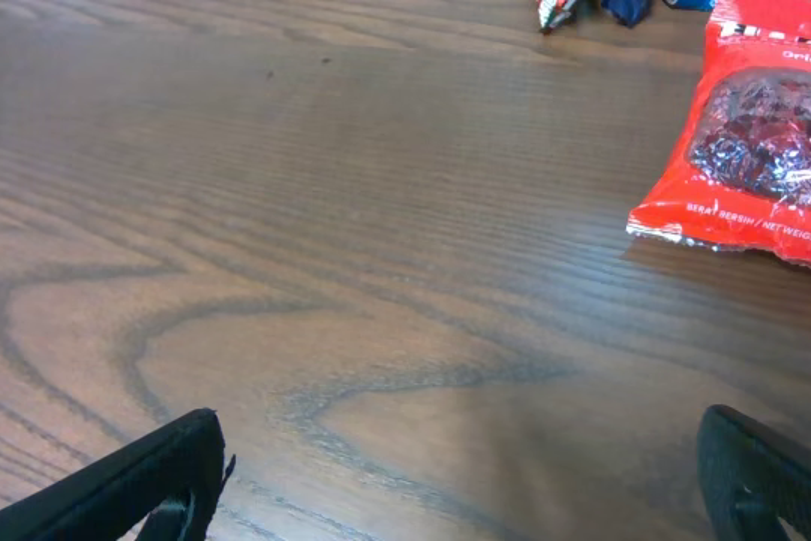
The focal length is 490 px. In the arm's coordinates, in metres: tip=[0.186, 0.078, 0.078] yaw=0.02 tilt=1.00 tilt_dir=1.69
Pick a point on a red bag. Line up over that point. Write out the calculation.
Red bag: at (798, 179)
Going straight down, the gripper lands at: (491, 503)
Error right in the image ≈ 0.121 m
Error up in the image ≈ 0.105 m
Image right, in the arm's axes = (cos(yaw), sin(yaw)) = (cos(0.02), sin(0.02)) = (1.000, 0.020)
Image up, in the arm's axes = (-sin(yaw), cos(yaw)) = (-0.020, 1.000)
Move = error right * image right + error up * image up = 0.121 * (1.000, 0.020) + 0.105 * (-0.020, 1.000) = (0.119, 0.107) m
New position = tip + move = (0.186, 0.078) + (0.119, 0.107) = (0.305, 0.185) m
Length of the move = sqrt(0.119^2 + 0.107^2) = 0.160 m
Lined up to begin with (within 0.02 m)? 0.160 >= 0.02, so no
